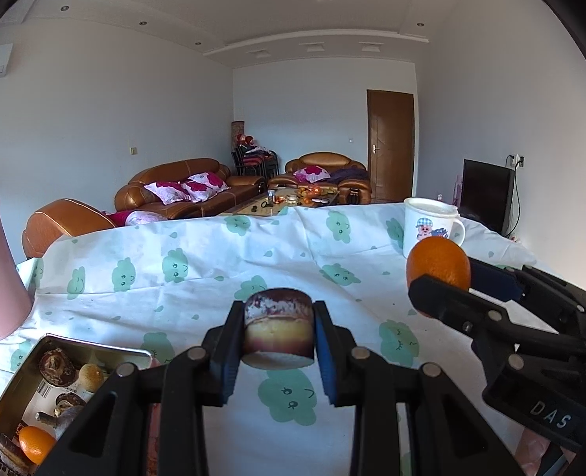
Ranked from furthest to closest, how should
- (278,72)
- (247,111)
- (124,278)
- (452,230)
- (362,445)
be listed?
(247,111)
(278,72)
(452,230)
(124,278)
(362,445)

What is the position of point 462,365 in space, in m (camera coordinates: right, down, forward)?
(0.167, 0.120, 0.165)

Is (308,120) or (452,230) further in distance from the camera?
(308,120)

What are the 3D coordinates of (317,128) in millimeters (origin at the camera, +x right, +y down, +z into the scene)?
(459, -2000, 4057)

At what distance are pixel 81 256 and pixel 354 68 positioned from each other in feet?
15.60

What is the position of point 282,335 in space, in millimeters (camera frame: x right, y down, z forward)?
(-4, 39, 90)

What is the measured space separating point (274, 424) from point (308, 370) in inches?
2.35

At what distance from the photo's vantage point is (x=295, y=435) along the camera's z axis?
12.7 cm

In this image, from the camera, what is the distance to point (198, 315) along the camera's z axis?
0.25 metres

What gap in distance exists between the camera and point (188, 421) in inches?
1.74

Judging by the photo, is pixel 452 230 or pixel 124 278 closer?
pixel 124 278

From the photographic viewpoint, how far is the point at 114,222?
1.09 metres

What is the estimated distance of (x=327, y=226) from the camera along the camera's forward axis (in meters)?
0.41

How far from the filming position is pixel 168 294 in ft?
0.93

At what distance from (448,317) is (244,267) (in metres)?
0.30

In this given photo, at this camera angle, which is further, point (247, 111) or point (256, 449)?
point (247, 111)

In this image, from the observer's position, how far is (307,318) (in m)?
0.10

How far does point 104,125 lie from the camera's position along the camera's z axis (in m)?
1.79

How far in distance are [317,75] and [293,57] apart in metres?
0.58

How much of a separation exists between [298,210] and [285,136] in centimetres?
423.9

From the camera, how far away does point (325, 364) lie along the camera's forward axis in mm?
80

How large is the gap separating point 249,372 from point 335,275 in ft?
0.62

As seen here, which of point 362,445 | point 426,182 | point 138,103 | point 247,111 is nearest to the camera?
point 362,445
